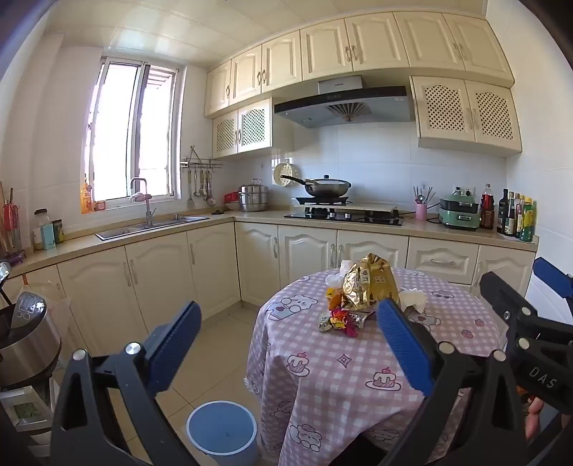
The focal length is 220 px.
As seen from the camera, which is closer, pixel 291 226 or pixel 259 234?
pixel 291 226

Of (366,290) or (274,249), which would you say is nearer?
(366,290)

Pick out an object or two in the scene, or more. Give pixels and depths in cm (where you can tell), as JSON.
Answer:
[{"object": "blue bin", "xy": [222, 430]}, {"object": "round table", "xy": [358, 394], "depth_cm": 24.5}]

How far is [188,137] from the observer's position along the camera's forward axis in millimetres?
1768

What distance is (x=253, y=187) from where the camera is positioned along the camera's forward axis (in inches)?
74.75

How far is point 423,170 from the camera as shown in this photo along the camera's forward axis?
1347mm

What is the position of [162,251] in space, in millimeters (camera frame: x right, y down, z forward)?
(-745, 71, 1152)

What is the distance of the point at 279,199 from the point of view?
2.05m

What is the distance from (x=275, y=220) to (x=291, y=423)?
1230mm

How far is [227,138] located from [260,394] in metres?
2.02

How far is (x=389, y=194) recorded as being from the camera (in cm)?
152.6

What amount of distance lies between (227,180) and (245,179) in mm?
192

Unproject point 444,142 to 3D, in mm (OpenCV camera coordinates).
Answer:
(1001, -624, 1049)

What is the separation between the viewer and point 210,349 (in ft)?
4.13

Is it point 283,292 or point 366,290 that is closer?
point 366,290

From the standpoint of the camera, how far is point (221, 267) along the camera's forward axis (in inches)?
61.78

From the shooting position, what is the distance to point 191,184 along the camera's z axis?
1886mm

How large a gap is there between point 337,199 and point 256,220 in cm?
57.4
